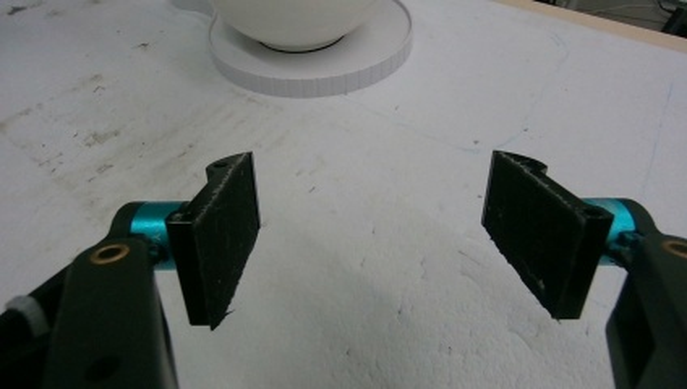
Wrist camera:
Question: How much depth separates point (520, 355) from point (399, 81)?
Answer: 11.6 cm.

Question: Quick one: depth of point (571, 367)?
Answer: 13.6 cm.

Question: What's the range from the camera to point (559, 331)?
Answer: 14.4 cm.

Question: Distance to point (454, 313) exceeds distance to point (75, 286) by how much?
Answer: 8.9 cm.

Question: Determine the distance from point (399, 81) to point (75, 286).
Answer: 23.4 cm.

